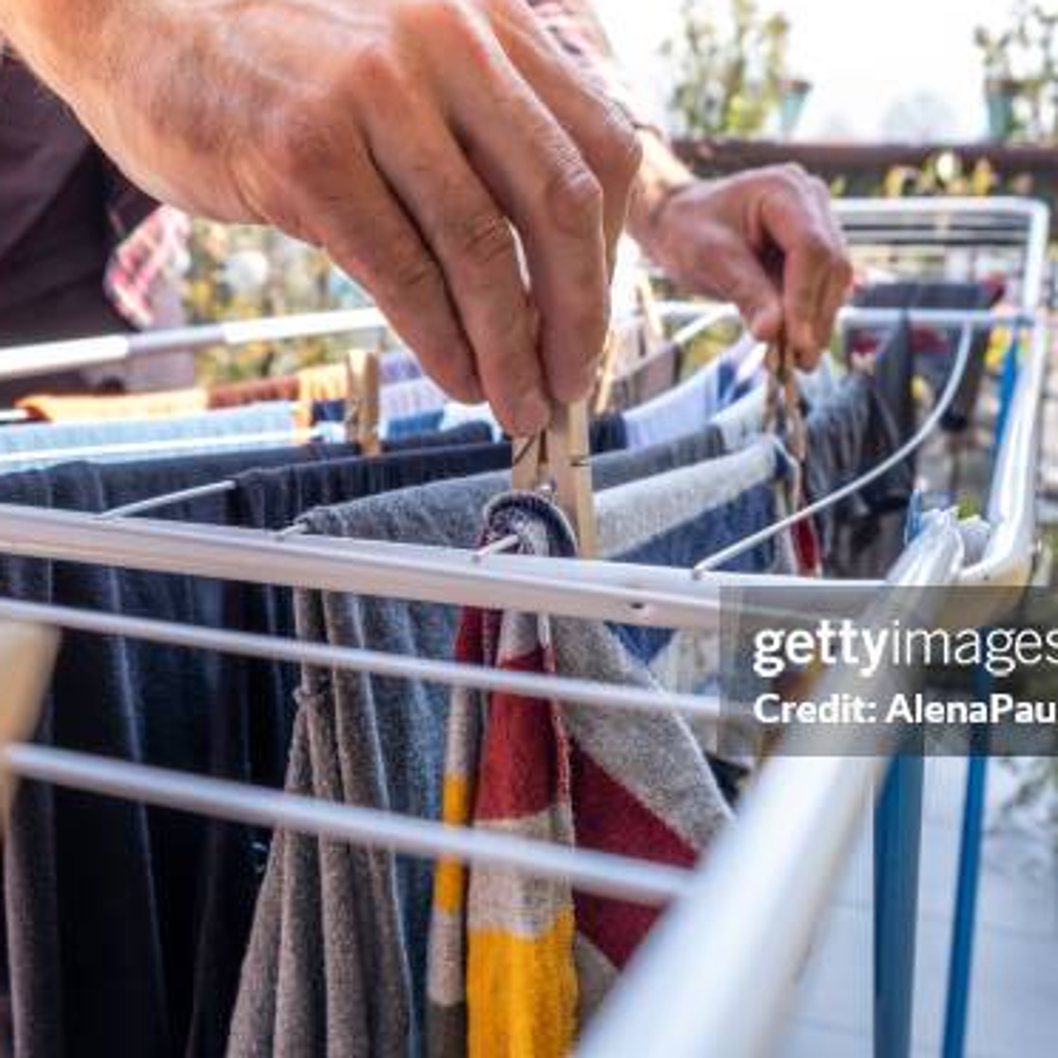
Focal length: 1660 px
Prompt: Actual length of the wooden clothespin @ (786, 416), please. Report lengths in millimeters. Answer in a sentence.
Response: Measured along its longest side, the wooden clothespin @ (786, 416) is about 70 mm.

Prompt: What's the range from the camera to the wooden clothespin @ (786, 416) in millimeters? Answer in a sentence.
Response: Seen from the camera, the wooden clothespin @ (786, 416) lies at a depth of 692 mm.

